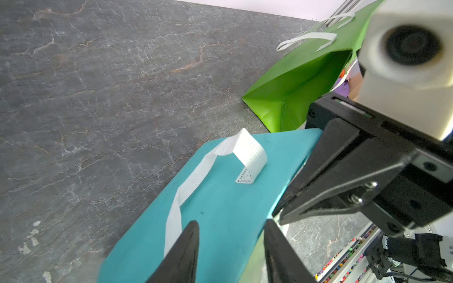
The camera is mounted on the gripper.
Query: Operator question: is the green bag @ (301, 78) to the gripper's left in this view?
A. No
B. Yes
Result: A
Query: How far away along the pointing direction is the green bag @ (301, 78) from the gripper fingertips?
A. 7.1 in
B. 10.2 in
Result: B
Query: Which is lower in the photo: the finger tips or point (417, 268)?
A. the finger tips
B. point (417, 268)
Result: B
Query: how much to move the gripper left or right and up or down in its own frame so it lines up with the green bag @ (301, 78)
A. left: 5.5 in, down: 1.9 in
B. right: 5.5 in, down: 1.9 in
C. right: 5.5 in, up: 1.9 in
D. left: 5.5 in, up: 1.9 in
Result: C
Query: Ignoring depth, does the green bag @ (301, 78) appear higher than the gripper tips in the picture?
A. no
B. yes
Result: B
